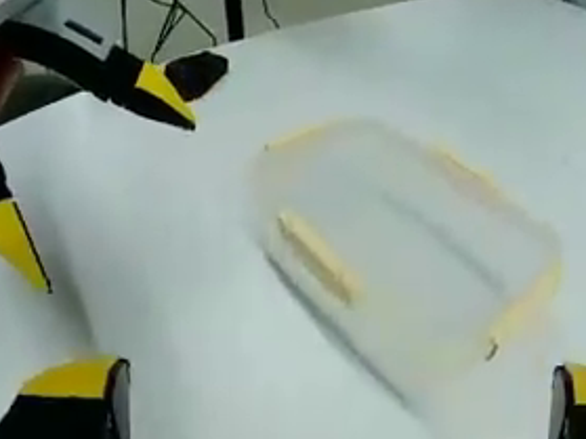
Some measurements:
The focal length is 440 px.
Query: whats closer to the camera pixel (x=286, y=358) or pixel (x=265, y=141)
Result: pixel (x=286, y=358)
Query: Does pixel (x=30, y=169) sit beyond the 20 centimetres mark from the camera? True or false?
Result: true
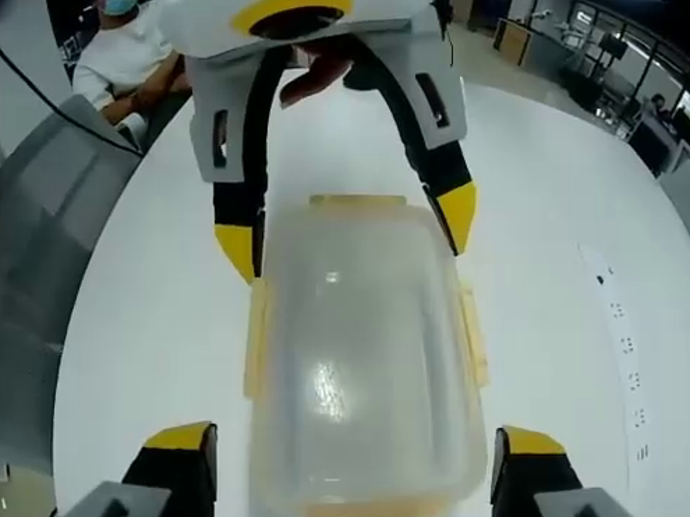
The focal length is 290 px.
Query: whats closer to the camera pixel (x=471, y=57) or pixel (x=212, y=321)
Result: pixel (x=212, y=321)
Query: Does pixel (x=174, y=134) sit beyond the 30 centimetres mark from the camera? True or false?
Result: true
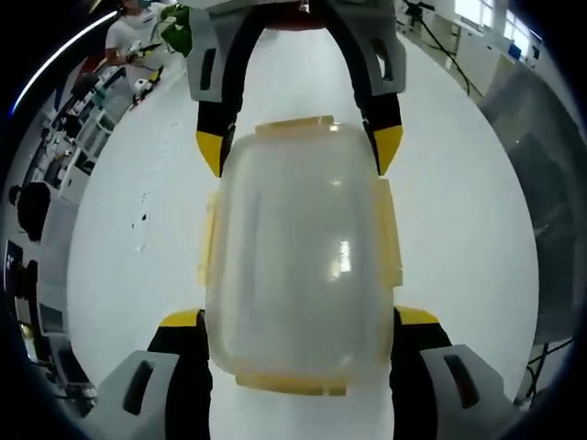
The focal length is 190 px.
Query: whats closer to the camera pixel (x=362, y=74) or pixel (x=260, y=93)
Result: pixel (x=362, y=74)
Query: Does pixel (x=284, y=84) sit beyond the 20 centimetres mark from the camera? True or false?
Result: true
